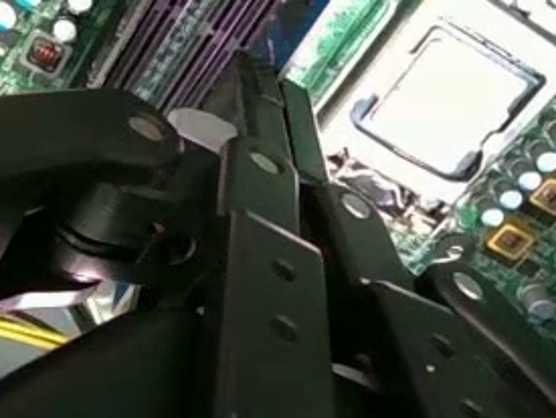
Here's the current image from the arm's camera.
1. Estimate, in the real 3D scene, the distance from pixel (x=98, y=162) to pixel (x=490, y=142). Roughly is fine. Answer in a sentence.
From pixel (x=98, y=162) to pixel (x=490, y=142) it is 6 inches.
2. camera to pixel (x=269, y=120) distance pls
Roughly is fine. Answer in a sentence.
From the viewpoint of this photo, pixel (x=269, y=120) is 6 inches away.
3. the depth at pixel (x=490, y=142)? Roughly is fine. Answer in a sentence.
The scene depth at pixel (x=490, y=142) is 9 inches.
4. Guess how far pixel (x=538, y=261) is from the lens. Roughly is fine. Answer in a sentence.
In this image, the depth of pixel (x=538, y=261) is roughly 10 inches.
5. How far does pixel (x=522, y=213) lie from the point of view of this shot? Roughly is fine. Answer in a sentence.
Looking through the camera, pixel (x=522, y=213) is about 9 inches away.
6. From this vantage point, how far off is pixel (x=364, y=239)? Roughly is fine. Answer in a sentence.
The image puts pixel (x=364, y=239) at a depth of 5 inches.
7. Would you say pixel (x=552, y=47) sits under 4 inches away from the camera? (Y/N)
N
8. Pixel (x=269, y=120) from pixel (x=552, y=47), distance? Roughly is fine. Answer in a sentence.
The distance of pixel (x=269, y=120) from pixel (x=552, y=47) is about 4 inches.
